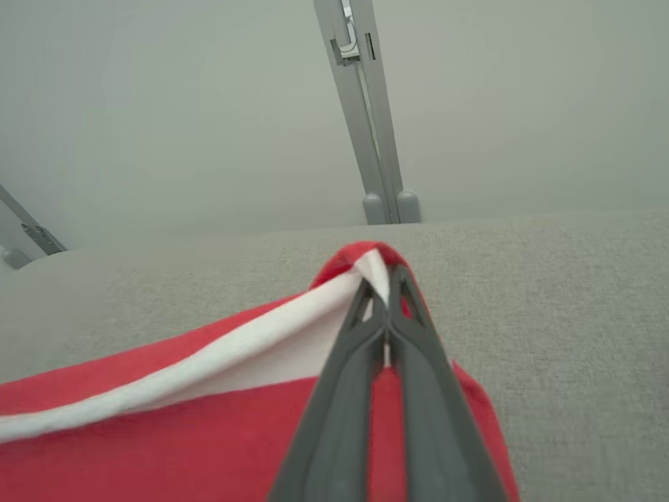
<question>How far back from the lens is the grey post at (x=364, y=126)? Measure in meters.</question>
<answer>0.572</answer>
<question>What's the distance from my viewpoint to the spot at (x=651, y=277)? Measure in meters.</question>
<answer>0.222</answer>
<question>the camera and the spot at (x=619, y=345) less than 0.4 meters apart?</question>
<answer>yes</answer>
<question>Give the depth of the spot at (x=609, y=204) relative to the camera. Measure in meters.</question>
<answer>0.526</answer>
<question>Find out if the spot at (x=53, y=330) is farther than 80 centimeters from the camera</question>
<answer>no</answer>
